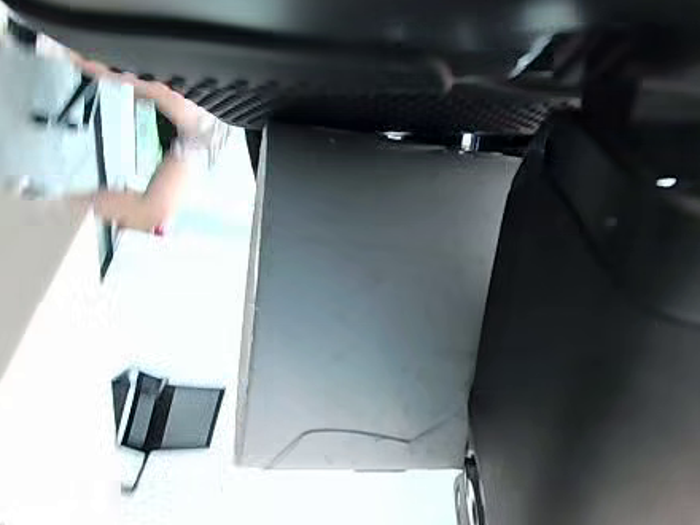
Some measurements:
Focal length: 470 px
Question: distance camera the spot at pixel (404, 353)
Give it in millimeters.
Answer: 80 mm or so.

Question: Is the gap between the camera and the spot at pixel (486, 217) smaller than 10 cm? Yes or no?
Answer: yes

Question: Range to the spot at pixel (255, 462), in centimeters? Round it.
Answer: Approximately 9 cm.

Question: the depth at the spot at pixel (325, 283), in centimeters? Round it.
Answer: 8 cm, roughly.

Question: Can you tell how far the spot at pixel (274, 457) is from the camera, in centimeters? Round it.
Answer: It's about 8 cm away.

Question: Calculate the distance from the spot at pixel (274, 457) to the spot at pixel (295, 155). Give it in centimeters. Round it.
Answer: Around 5 cm.

